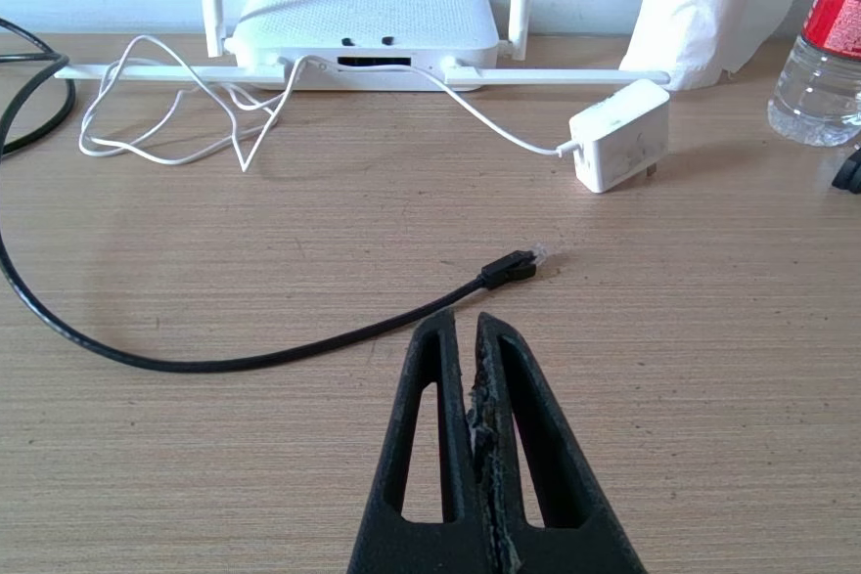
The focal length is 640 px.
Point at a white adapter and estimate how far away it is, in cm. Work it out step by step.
Pixel: (619, 135)
Edges: (574, 162), (668, 109)
Span in the image = √((668 − 574)² + (162 − 109)²) = 108 px
Actual span ≈ 6.6 cm
Distance from the camera = focal length × actual span / span in the image = 640 × 6.6 / 108 = 39.1 cm
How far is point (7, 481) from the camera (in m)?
0.28
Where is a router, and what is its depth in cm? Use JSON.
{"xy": [366, 42], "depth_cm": 50.0}
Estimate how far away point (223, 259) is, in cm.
38.3
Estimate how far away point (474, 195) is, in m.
0.43
